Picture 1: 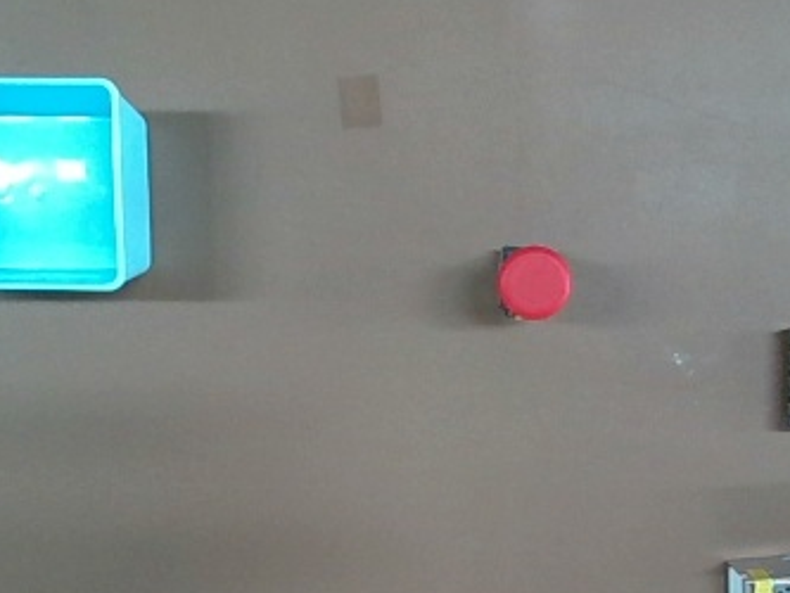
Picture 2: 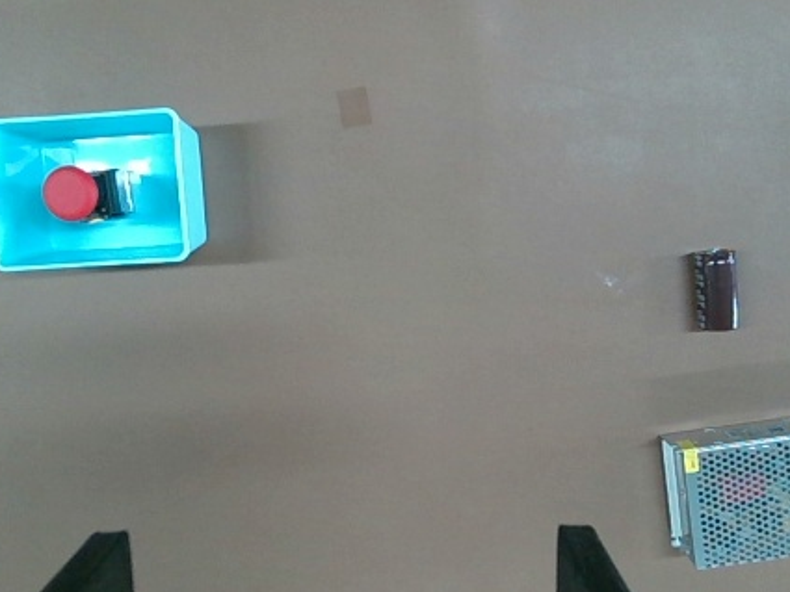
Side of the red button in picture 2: left.
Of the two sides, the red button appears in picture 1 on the right.
